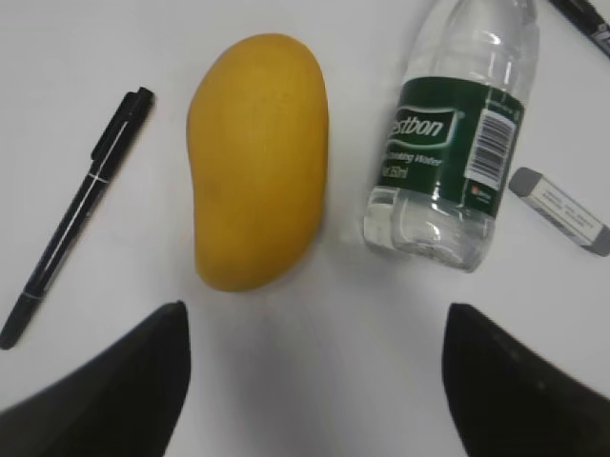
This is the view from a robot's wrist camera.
In the end effector's own frame, reaching the pen at pixel x=109, y=152 takes a move of 3.9 inches to the left, 0.8 inches up and 4.8 inches forward.
To bring the tool in line with the bottle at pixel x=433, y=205, nudge it right.
In the tool frame, the up-or-down offset from the tool line to the yellow mango is 1.5 inches up.
The remaining forward travel before the fingers are even with the yellow mango is 3.6 inches.
